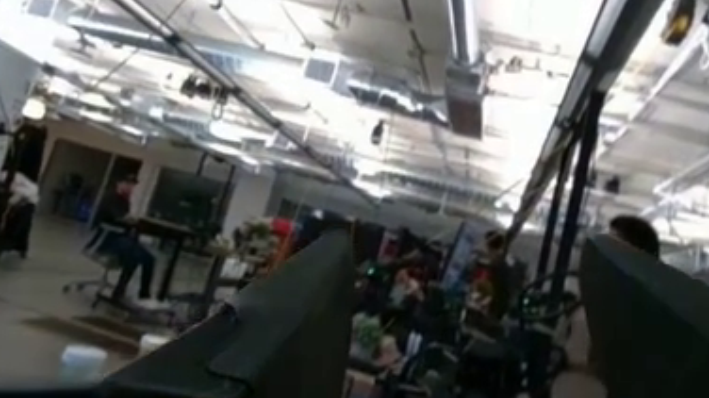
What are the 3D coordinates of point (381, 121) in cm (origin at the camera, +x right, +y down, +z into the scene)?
(24.5, -66.9, 524.3)

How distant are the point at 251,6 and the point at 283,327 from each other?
179.86 inches

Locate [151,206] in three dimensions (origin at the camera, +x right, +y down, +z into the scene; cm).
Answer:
(-165.2, 5.1, 527.5)

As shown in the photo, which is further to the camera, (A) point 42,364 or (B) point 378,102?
(B) point 378,102

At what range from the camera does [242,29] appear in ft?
15.961

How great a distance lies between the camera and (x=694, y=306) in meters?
0.073

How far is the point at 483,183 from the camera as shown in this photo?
5156 millimetres

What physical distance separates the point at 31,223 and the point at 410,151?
3.202 meters

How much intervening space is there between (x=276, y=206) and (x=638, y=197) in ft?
9.995

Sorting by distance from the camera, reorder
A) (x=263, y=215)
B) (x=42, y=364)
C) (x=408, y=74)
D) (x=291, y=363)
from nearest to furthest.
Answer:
(x=291, y=363) < (x=42, y=364) < (x=408, y=74) < (x=263, y=215)

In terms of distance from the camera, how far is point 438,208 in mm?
5186

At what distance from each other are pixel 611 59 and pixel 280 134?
3.558 metres

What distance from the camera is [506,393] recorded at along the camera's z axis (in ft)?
2.060

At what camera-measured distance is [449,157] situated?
5212 mm

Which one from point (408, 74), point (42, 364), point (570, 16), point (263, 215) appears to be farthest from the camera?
point (263, 215)

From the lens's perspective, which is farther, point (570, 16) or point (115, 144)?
point (115, 144)

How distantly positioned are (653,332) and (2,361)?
4.075m

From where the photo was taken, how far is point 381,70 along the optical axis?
15.941ft

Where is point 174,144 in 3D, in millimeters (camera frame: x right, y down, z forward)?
(-1532, -482, 5448)

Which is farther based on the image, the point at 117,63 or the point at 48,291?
the point at 117,63

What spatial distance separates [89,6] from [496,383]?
5475 mm

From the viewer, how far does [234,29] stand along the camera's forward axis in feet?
16.006

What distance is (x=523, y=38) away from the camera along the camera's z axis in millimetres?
3654
